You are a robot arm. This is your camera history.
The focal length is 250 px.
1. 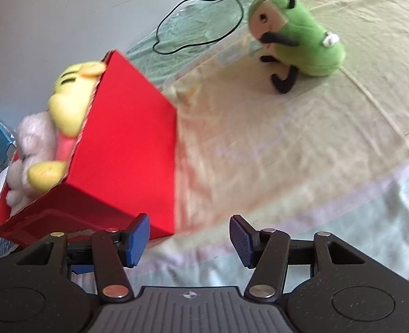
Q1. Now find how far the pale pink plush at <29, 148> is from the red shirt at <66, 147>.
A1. 55 mm

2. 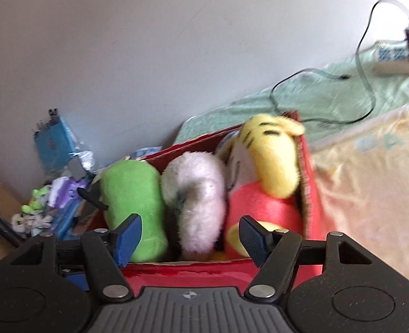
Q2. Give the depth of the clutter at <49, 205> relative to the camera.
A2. 736 mm

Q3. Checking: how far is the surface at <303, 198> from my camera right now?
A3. 191 mm

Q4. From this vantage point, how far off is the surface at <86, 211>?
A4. 592 mm

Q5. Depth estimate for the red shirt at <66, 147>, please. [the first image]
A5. 203 mm

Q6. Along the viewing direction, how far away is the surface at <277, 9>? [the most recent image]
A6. 530 mm

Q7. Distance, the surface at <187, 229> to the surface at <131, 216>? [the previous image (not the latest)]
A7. 61 mm

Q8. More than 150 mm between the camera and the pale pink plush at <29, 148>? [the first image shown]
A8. yes

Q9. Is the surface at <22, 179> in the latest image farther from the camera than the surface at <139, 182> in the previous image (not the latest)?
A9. yes

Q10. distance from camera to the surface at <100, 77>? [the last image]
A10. 735 mm

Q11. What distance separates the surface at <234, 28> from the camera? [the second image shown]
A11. 585 mm

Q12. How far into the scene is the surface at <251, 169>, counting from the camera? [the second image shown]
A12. 228 mm

